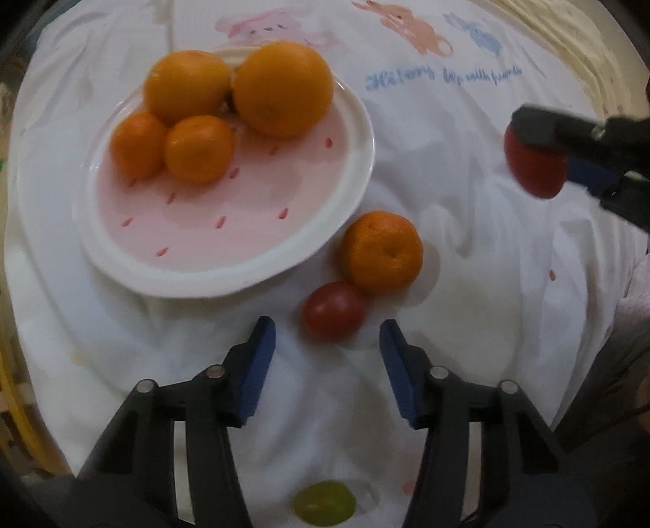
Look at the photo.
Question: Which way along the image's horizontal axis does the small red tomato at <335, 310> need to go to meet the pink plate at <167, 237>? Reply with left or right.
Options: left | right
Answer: left

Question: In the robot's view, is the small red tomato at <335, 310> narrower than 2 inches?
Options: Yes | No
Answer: Yes

